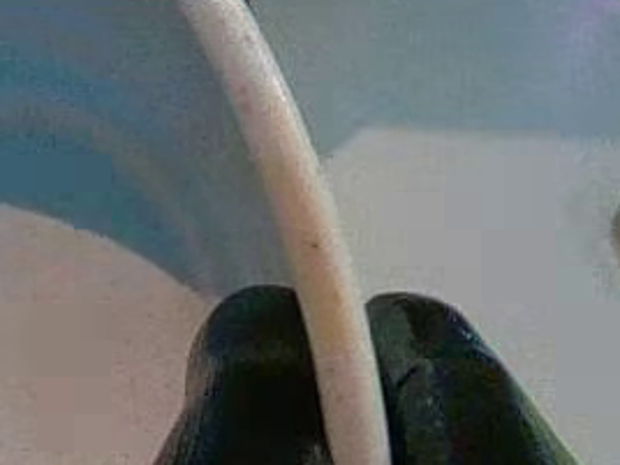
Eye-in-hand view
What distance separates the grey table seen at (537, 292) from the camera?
Roughly 40.0 cm.

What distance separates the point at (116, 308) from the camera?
Roughly 12.3 cm.

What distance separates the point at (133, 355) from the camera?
Roughly 12.2 cm.

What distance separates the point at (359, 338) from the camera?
Roughly 6.5 cm.

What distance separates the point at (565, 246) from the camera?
Roughly 43.4 cm.

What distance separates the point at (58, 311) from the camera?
Roughly 12.7 cm.

